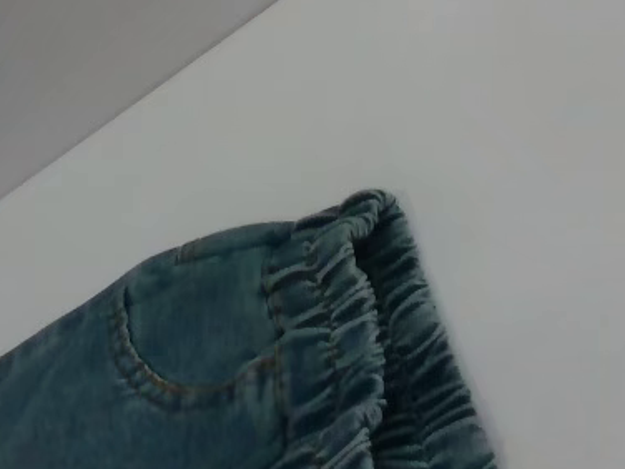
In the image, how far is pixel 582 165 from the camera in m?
0.322

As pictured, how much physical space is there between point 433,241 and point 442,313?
0.088 feet

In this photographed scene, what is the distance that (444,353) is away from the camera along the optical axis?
1.050 feet

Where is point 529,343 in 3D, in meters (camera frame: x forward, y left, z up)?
(0.308, -0.065, -0.032)

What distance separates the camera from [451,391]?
1.026ft

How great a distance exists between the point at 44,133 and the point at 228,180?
0.123 metres

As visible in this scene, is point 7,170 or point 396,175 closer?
point 396,175

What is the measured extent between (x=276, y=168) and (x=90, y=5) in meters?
0.111

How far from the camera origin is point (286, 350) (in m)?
0.340

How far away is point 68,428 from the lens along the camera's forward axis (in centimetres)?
39.8

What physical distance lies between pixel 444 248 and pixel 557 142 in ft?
0.165

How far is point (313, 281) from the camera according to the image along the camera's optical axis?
339mm

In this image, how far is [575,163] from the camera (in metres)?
0.324

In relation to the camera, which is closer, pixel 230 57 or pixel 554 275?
pixel 554 275

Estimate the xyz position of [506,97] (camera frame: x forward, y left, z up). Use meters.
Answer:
(0.351, -0.067, 0.048)

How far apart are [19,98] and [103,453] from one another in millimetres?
179

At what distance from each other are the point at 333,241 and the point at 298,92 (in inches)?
4.09

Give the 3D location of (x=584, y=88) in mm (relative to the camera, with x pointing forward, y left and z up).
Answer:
(334, -88, 48)

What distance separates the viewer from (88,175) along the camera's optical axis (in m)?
0.484

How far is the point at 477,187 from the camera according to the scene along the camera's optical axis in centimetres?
34.2
